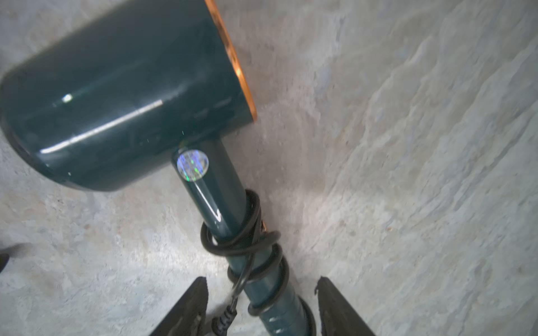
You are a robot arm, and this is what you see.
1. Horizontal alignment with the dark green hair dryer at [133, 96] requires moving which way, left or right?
left
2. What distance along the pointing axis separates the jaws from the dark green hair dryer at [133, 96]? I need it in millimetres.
~31 millimetres
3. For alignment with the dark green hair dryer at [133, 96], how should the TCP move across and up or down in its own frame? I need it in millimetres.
left 60 millimetres, up 81 millimetres
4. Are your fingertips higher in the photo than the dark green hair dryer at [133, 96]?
no
